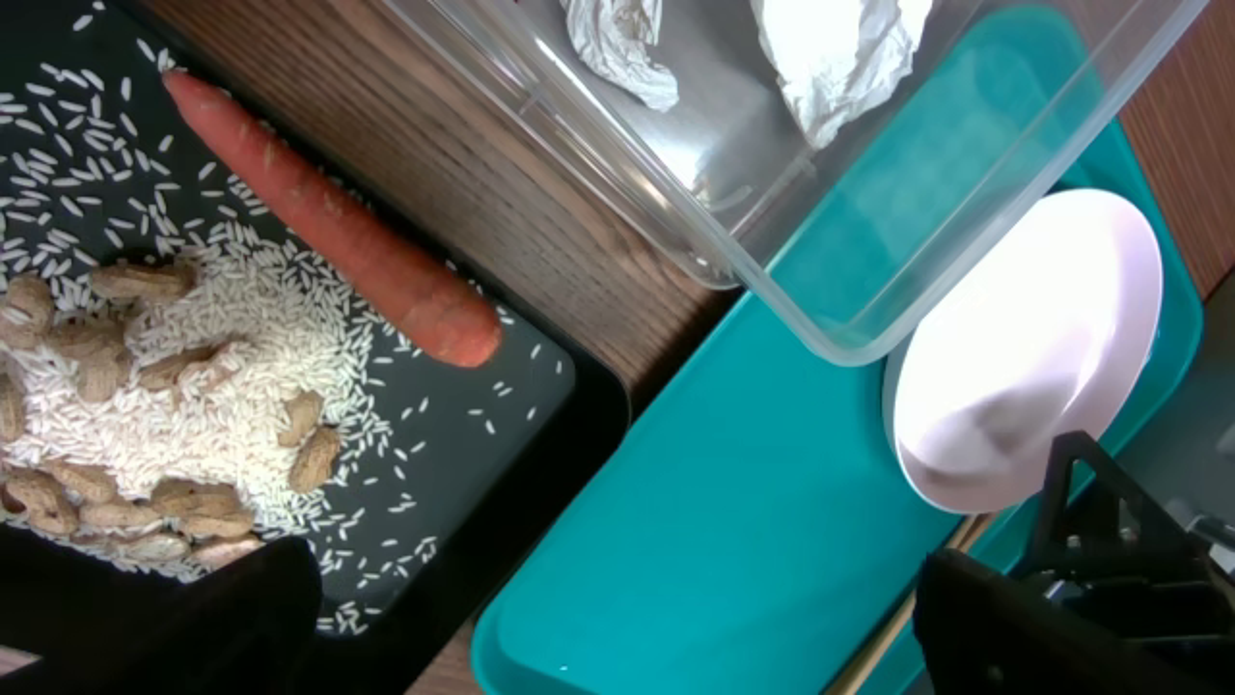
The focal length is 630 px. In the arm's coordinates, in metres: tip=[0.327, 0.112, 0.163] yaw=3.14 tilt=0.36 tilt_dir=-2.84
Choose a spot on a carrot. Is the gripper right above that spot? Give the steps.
Carrot: pixel (417, 296)
Spot straight below the gripper: (481, 314)
Error right in the picture ≈ -0.021 m
Error up in the picture ≈ 0.008 m
Picture right, in the arm's axes = (cos(yaw), sin(yaw)) = (cos(3.14), sin(3.14)) = (-1.000, 0.002)
Picture up, in the arm's axes = (-sin(yaw), cos(yaw)) = (-0.002, -1.000)
Move = error right × picture right + error up × picture up = -0.021 × (-1.000, 0.002) + 0.008 × (-0.002, -1.000) = (0.021, -0.008) m
Target = tip + move = (0.327, 0.112) + (0.021, -0.008) = (0.348, 0.104) m
Length of the move = √(0.021² + (-0.008)²) = 0.022 m
Lined up (within 0.02 m)? 0.022 ≥ 0.02, so no
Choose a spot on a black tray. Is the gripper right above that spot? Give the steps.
Black tray: pixel (83, 597)
Spot straight below the gripper: (481, 314)
Error right in the picture ≈ -0.148 m
Error up in the picture ≈ -0.102 m
Picture right, in the arm's axes = (cos(yaw), sin(yaw)) = (cos(3.14), sin(3.14)) = (-1.000, 0.002)
Picture up, in the arm's axes = (-sin(yaw), cos(yaw)) = (-0.002, -1.000)
Move = error right × picture right + error up × picture up = -0.148 × (-1.000, 0.002) + (-0.102) × (-0.002, -1.000) = (0.148, 0.102) m
Target = tip + move = (0.327, 0.112) + (0.148, 0.102) = (0.475, 0.214) m
Length of the move = √(0.148² + 0.102²) = 0.180 m
Lined up (within 0.02 m)? 0.180 ≥ 0.02, so no
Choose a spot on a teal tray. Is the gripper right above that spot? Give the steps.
Teal tray: pixel (714, 578)
Spot straight below the gripper: (481, 314)
Error right in the picture ≈ 0.119 m
Error up in the picture ≈ -0.170 m
Picture right, in the arm's axes = (cos(yaw), sin(yaw)) = (cos(3.14), sin(3.14)) = (-1.000, 0.002)
Picture up, in the arm's axes = (-sin(yaw), cos(yaw)) = (-0.002, -1.000)
Move = error right × picture right + error up × picture up = 0.119 × (-1.000, 0.002) + (-0.170) × (-0.002, -1.000) = (-0.119, 0.170) m
Target = tip + move = (0.327, 0.112) + (-0.119, 0.170) = (0.208, 0.282) m
Length of the move = √((-0.119)² + 0.170²) = 0.208 m
Lined up (within 0.02 m)? 0.208 ≥ 0.02, so no
